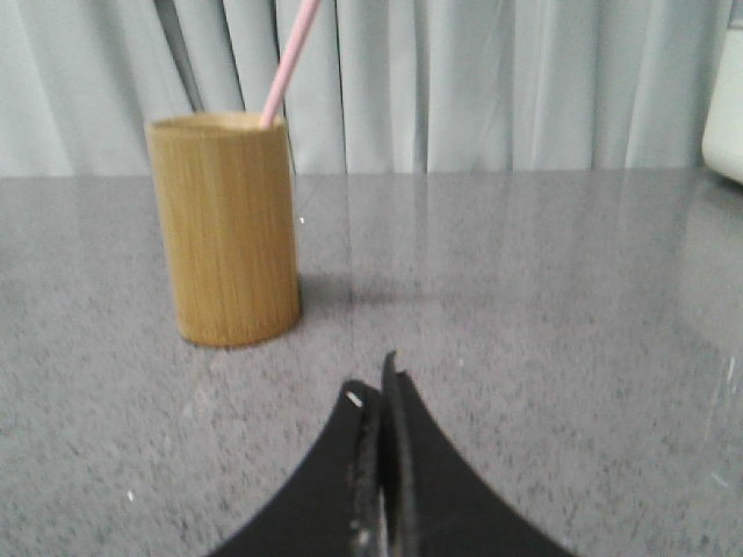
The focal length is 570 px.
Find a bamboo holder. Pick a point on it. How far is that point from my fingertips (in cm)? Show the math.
Where the fingertips would meet: pixel (382, 421), depth ≈ 11.7 cm
Bamboo holder: pixel (221, 168), depth ≈ 31.3 cm
Forward = object depth - fingertip depth = 31.3 - 11.7 = 19.6 cm
Right of the fingertips ≈ -8.3 cm
Down from the fingertips ≈ -8.5 cm
Straight-line distance = sqrt(forward^2 + right^2 + down^2) = sqrt(19.6^2 + (-8.3)^2 + (-8.5)^2) = 22.9 cm
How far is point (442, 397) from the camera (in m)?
0.302
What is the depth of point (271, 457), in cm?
26.4
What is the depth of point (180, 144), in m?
0.309
